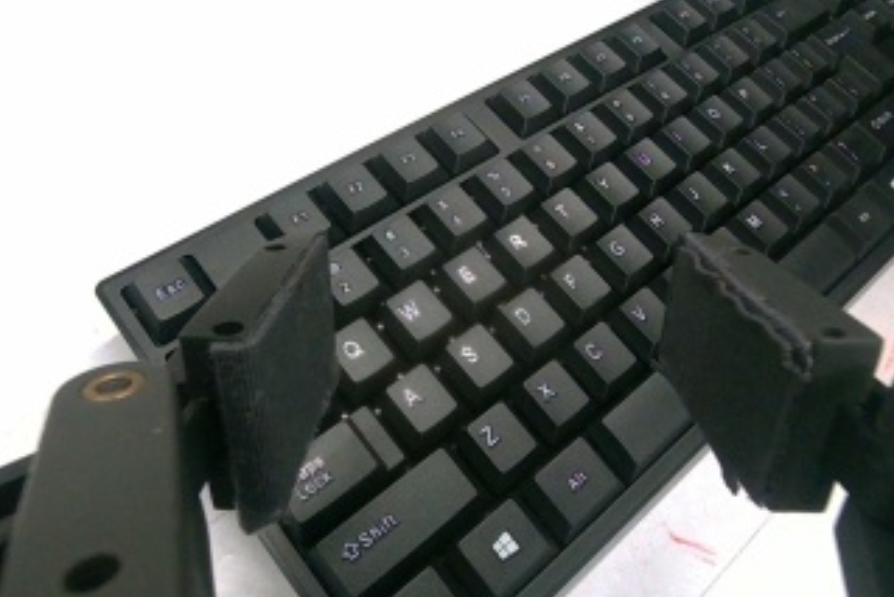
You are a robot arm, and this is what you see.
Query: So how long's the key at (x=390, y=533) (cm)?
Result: About 3.8 cm
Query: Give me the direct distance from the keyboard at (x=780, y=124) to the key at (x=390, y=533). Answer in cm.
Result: About 19.0 cm
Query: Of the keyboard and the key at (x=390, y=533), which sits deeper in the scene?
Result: The keyboard
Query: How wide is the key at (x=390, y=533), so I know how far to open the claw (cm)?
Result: About 1.7 cm
